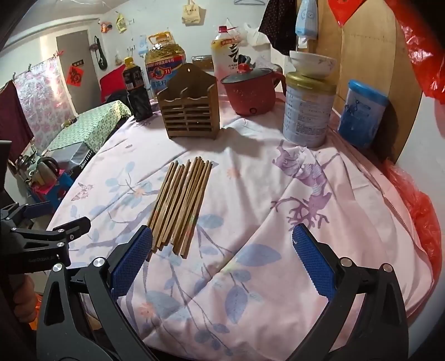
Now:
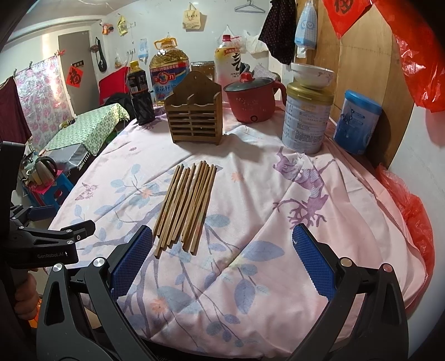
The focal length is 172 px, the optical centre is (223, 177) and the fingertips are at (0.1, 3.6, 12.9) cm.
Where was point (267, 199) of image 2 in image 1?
[264, 197]
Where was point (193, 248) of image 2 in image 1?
[184, 251]
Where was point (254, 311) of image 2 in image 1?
[245, 321]
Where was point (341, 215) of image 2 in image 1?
[345, 215]
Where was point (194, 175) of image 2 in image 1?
[188, 172]
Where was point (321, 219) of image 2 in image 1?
[323, 220]
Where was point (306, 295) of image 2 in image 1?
[303, 304]
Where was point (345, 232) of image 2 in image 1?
[349, 234]
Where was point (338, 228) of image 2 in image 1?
[342, 230]
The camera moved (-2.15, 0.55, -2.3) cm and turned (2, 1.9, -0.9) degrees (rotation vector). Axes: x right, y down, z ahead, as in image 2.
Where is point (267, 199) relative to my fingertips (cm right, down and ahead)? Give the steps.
Match in image 1: (264, 197)
Lens distortion: small
Corrected for the turn = (264, 197) rotated by (-2, -1.9, 0.9) degrees = (258, 204)
Shift in x = 258 - 267 = -9 px, too small to triangulate
Estimated depth ≈ 32.2 cm
Right of the camera ≈ 8.5 cm
Down from the camera ≈ 4.2 cm
Offset = (right, down, depth) - fingertips = (8.5, 4.2, 32.2) - (0.1, 3.6, 12.9) = (8.4, 0.6, 19.3) cm
Between the fingers? no
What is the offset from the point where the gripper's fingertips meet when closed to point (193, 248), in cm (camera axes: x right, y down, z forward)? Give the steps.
Match in image 1: (184, 251)
Lens distortion: too large to triangulate
Estimated depth ≈ 25.1 cm
Right of the camera ≈ -4.6 cm
Down from the camera ≈ 11.2 cm
Offset = (right, down, depth) - fingertips = (-4.6, 11.2, 25.1) - (0.1, 3.6, 12.9) = (-4.7, 7.6, 12.2) cm
Between the fingers? no
